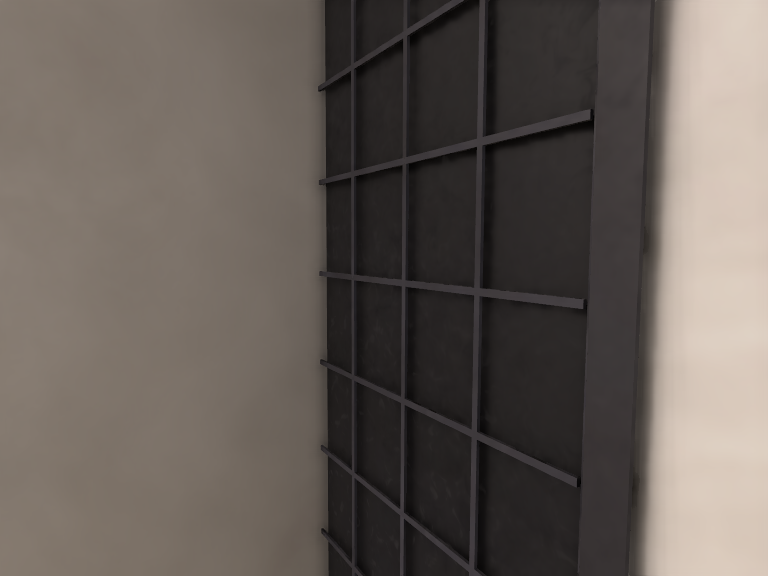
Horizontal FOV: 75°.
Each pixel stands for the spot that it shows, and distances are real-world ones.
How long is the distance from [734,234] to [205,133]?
837 mm

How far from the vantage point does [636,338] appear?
0.47m

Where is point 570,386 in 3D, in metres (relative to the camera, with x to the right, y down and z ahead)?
(0.205, 0.108, 0.554)

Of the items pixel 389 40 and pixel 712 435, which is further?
pixel 389 40

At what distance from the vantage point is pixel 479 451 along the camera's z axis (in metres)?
0.69

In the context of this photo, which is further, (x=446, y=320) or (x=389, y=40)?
(x=389, y=40)

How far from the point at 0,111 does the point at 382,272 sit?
64.1 centimetres

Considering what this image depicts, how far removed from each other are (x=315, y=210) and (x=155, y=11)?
1.453ft

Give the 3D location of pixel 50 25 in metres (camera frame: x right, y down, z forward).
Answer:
(-0.526, -0.414, 0.794)

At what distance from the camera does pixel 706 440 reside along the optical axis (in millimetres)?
440

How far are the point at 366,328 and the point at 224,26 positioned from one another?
61.7 centimetres

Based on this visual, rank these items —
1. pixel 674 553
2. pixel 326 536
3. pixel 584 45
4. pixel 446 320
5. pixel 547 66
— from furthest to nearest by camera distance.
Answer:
pixel 326 536 → pixel 446 320 → pixel 547 66 → pixel 584 45 → pixel 674 553

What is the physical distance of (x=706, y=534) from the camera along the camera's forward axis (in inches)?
17.46

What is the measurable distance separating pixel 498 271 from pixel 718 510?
32.9 centimetres

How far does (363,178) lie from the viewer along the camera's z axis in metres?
0.92

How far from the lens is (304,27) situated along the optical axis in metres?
1.01

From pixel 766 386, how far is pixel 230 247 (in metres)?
0.84

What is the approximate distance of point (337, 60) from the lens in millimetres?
993

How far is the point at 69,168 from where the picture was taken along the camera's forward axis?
82.0 cm

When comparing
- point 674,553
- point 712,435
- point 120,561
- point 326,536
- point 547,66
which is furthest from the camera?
point 326,536

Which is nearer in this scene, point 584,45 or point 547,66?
point 584,45

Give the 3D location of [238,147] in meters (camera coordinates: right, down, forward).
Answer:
(-0.277, -0.268, 0.960)

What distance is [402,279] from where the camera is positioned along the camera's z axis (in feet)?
2.62
